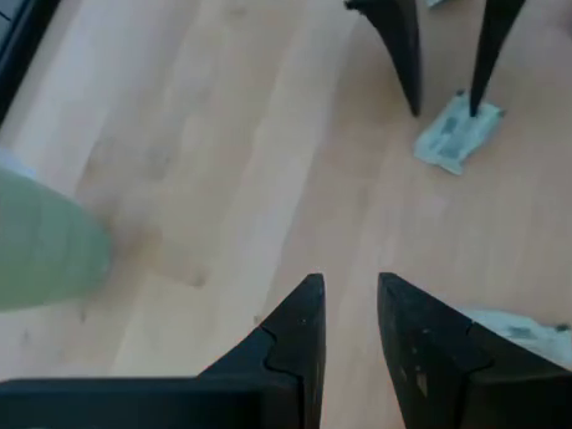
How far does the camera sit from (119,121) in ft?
1.12

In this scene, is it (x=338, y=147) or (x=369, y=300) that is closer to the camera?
(x=369, y=300)

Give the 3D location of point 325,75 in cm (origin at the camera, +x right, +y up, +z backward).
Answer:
(2.9, 10.1, -29.1)

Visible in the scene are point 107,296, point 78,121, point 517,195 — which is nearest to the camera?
point 517,195

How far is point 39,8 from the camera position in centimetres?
39.2

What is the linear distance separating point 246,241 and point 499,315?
16.1cm

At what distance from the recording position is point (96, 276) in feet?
0.97

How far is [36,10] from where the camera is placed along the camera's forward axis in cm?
39.0

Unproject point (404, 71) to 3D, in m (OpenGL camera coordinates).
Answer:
(0.070, 0.085, -0.234)

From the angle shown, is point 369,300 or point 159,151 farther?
point 159,151

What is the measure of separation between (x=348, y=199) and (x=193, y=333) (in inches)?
5.37

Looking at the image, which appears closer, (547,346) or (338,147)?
(547,346)

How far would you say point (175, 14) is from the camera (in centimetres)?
35.3

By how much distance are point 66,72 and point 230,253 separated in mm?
244

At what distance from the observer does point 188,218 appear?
0.972ft

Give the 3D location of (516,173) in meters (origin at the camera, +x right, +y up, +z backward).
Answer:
(0.138, 0.025, -0.232)

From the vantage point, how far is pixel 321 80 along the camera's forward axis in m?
0.29

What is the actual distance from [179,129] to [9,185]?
0.12 m

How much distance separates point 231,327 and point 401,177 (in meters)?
0.15

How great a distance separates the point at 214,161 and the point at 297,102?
0.245 feet

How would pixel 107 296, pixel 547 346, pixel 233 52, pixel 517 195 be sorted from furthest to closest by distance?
pixel 233 52 > pixel 107 296 > pixel 517 195 > pixel 547 346

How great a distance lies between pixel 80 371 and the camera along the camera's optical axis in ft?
0.96

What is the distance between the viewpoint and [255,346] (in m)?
0.07
